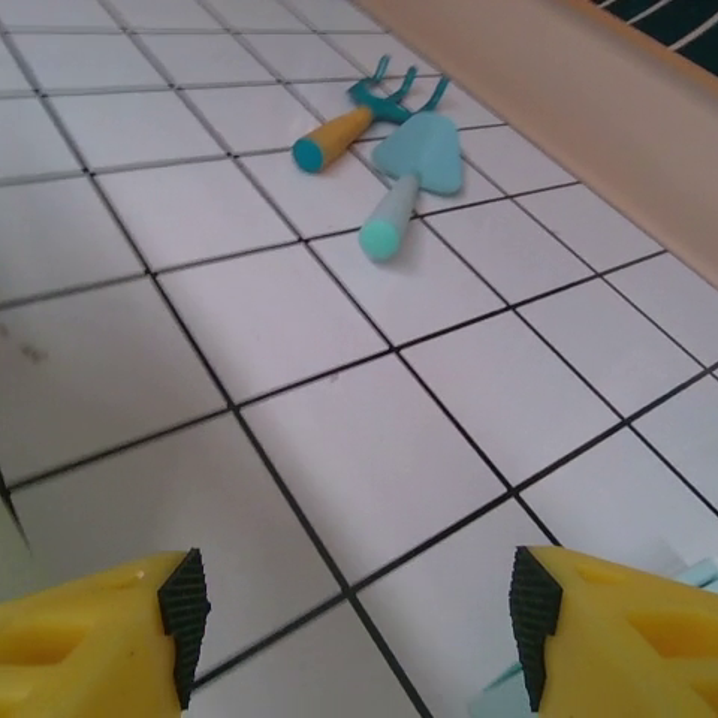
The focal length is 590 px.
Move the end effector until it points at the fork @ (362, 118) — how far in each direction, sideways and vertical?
0.9cm to the right and 3.8cm up
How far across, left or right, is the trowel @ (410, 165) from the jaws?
4.6cm to the right
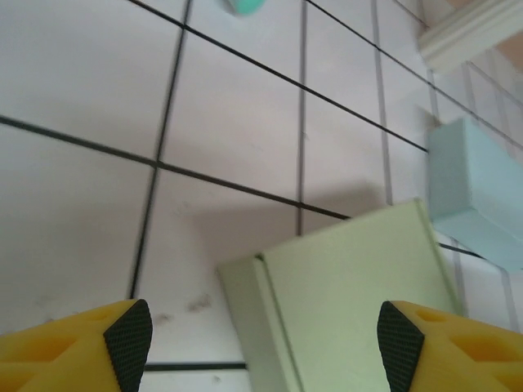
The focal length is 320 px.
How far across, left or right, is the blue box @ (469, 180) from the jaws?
18.5cm to the right
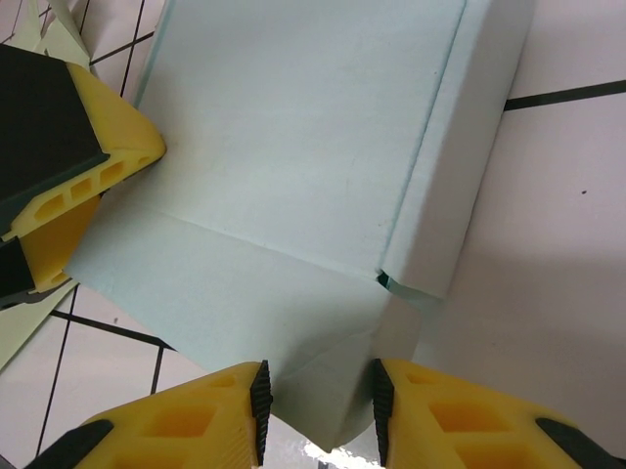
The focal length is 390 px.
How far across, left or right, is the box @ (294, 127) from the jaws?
0.8cm to the left
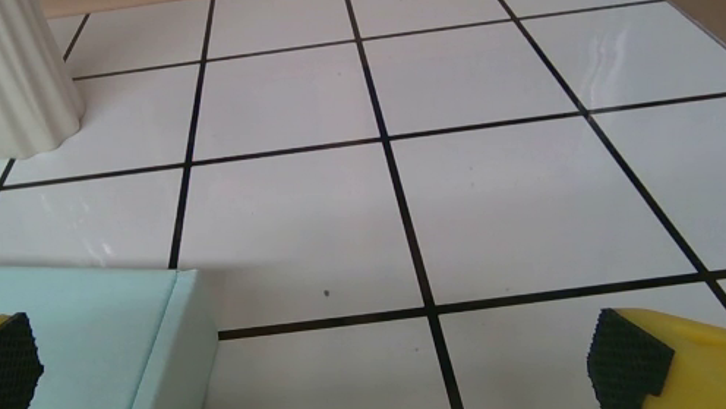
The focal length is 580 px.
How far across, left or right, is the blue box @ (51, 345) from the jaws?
7.4cm to the left
